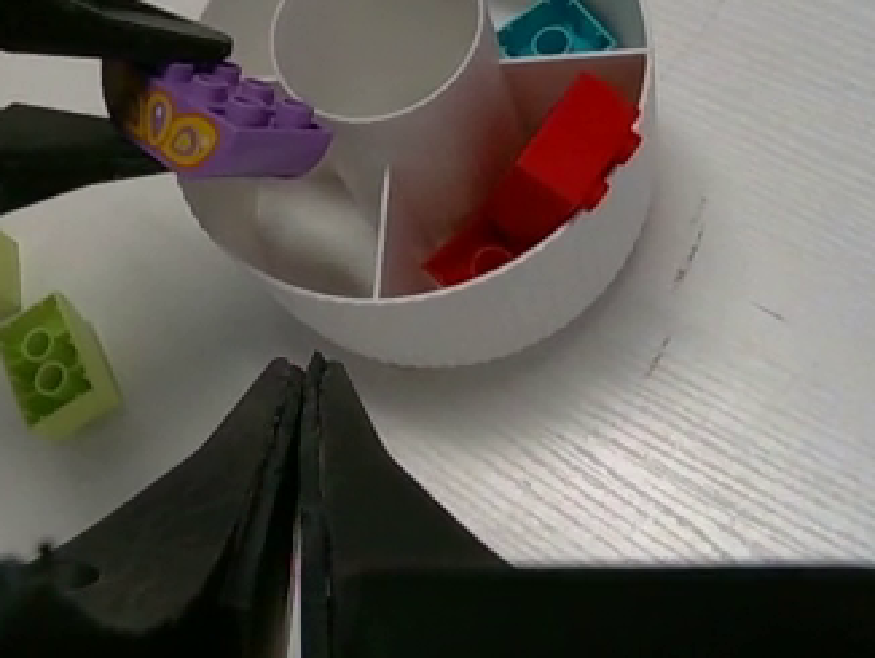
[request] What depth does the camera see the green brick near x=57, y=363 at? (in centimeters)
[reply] Approx. 39.9 centimeters
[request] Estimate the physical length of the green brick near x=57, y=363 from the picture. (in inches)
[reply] Approx. 2.1 inches
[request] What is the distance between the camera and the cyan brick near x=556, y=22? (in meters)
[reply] Approx. 0.365 meters
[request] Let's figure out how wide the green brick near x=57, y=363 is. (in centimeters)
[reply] Approx. 3.7 centimeters
